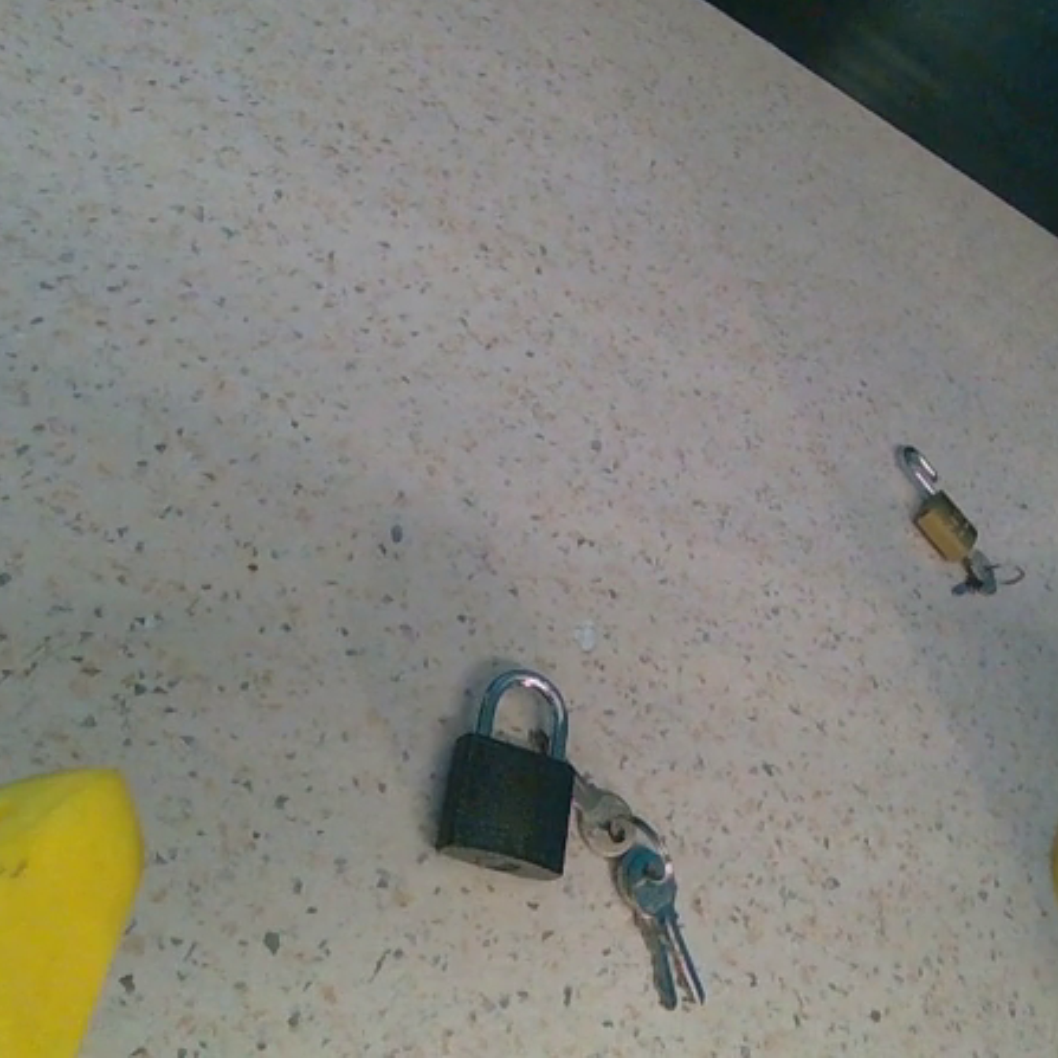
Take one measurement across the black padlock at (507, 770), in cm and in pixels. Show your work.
Real size: about 3.1 cm
Edges: (453, 761), (572, 782)
Apparent size = sqrt((572 - 453)^2 + (782 - 761)^2) = 121 px
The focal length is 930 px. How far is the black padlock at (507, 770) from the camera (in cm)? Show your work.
Depth = focal length * real size / apparent size = 930 * 3.1 / 121 = 23.8 cm
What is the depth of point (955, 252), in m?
0.554
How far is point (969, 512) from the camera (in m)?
0.424
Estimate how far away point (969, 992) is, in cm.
28.8
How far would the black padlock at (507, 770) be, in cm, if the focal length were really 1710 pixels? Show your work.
Depth = focal length * real size / apparent size = 1710 * 3.1 / 121 = 43.8 cm
